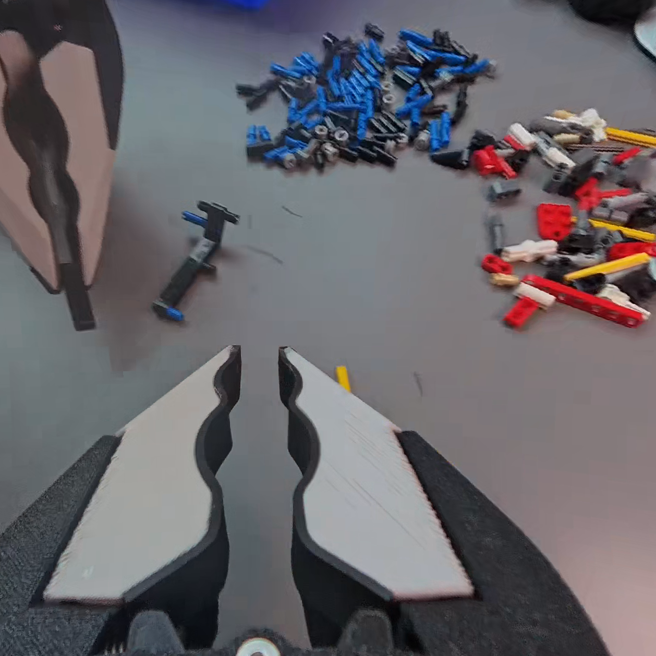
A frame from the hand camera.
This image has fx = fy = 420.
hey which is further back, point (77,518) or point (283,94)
Point (283,94)
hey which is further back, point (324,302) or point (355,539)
Point (324,302)
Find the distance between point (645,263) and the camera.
24.2 cm
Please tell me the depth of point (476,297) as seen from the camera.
23.3 cm
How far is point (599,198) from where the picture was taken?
26.7 cm
